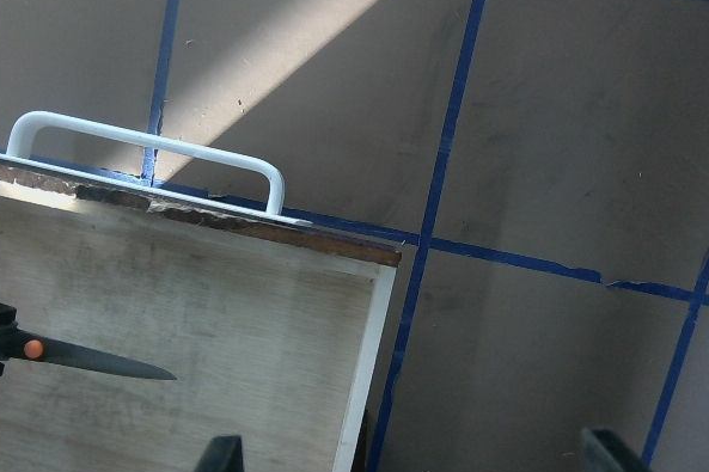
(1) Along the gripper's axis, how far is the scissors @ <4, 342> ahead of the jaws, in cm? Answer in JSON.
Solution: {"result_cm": 13.4}
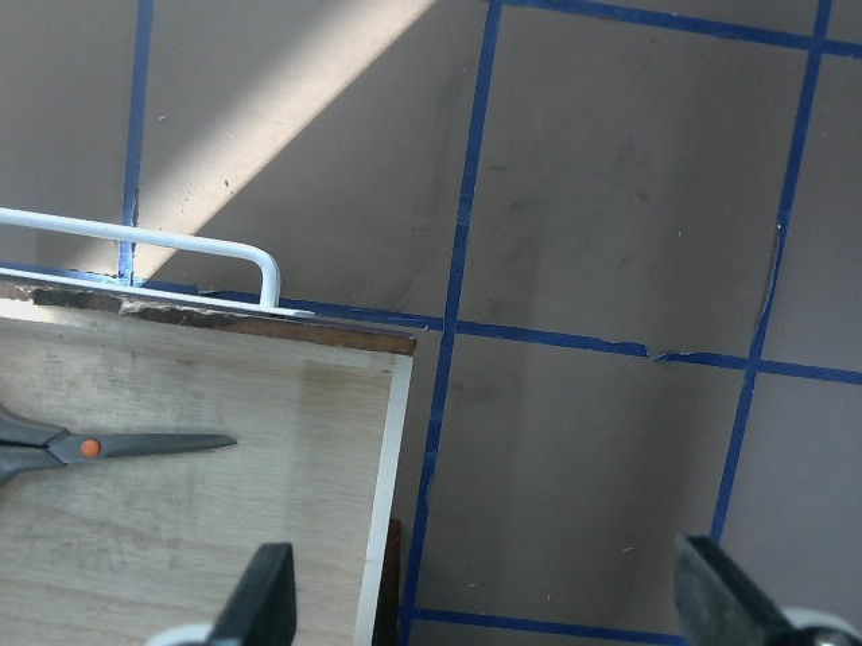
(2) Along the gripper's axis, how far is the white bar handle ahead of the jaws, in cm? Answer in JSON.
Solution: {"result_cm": 16.4}
